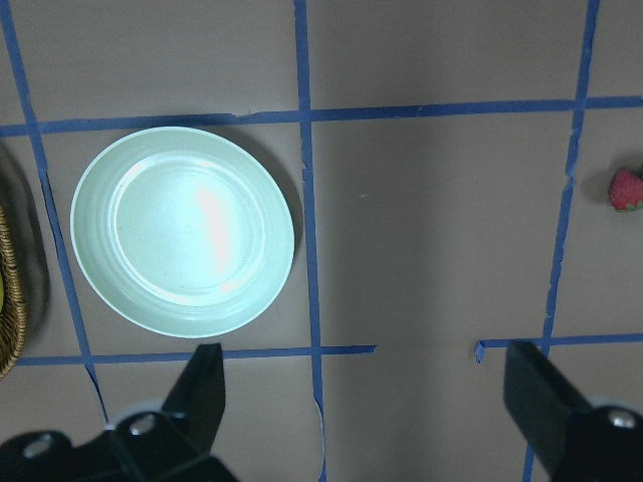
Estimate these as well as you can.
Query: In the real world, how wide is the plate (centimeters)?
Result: The breadth of the plate is about 19.5 cm.
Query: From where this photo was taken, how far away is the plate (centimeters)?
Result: The estimated depth of the plate from the camera is 43.6 cm.
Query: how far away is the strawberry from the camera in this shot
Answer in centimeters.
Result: The estimated depth of the strawberry from the camera is 40.8 cm.
